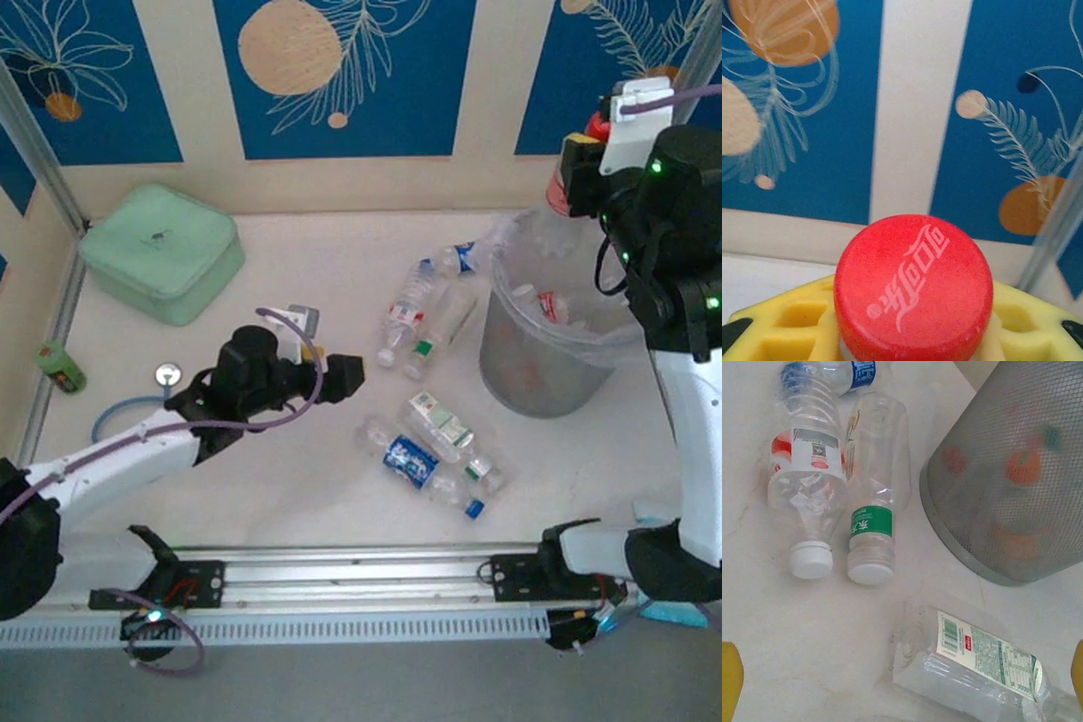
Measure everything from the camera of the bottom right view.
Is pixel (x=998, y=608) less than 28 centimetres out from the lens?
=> no
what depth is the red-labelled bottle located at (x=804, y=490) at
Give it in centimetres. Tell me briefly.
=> The distance between the lens and the red-labelled bottle located at (x=804, y=490) is 27.0 centimetres.
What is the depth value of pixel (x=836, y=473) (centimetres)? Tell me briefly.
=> From where the picture was taken, pixel (x=836, y=473) is about 28.6 centimetres away.
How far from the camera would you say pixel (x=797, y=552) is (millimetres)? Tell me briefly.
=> Pixel (x=797, y=552) appears at a camera distance of 260 millimetres.
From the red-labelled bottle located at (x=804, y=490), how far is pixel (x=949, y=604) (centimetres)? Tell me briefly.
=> A string stretched from the red-labelled bottle located at (x=804, y=490) to pixel (x=949, y=604) would measure 18.4 centimetres.
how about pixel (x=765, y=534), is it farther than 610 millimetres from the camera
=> no
